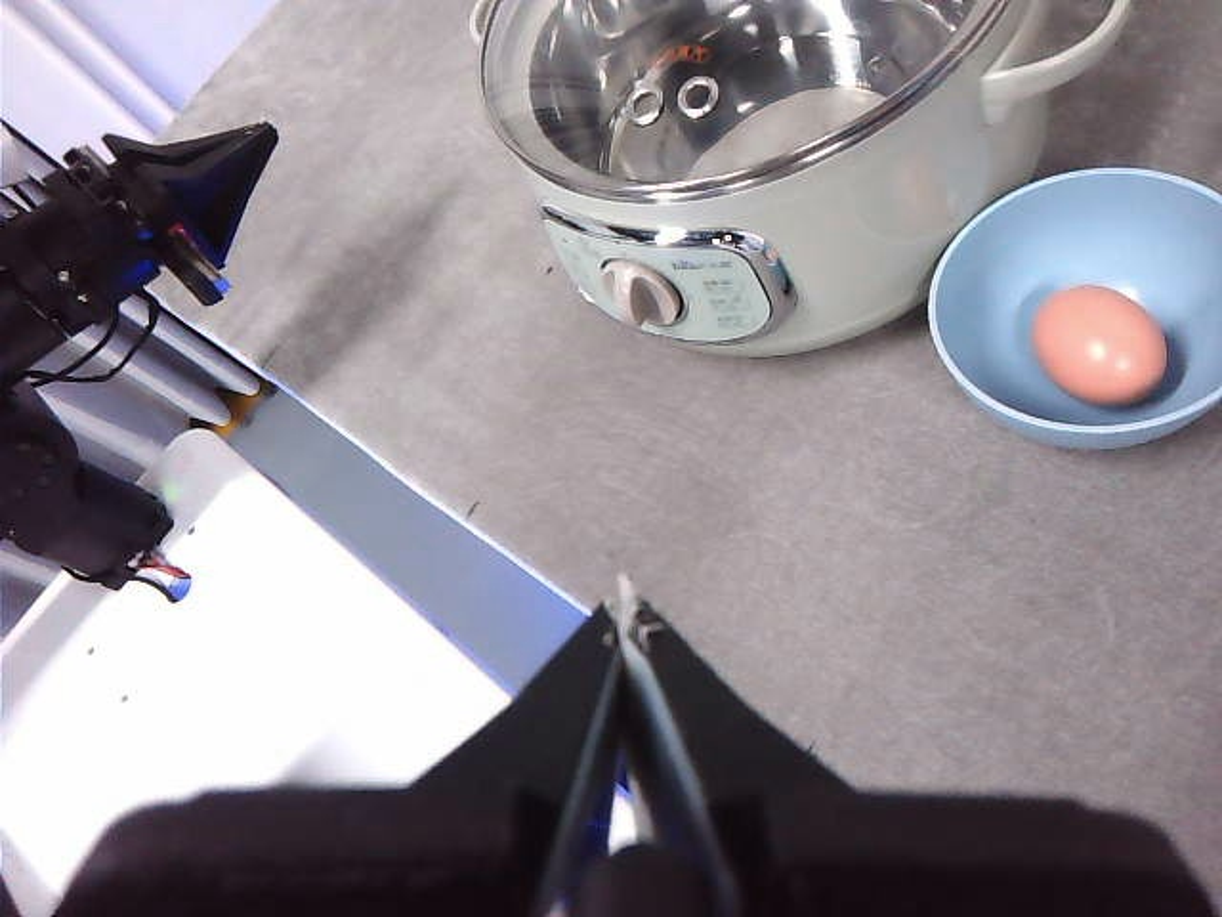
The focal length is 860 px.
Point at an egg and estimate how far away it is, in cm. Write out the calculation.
Position in the image: (1102, 342)
Edges: (1049, 295), (1149, 395)
Size in pixels = sqrt((1149 - 1049)^2 + (395 - 295)^2) = 141 px
True size: about 5.8 cm
Depth = focal length * true size / size in pixels = 860 * 5.8 / 141 = 35.4 cm
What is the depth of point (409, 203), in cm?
59.5
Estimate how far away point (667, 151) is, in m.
0.469
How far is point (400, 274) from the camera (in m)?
0.567
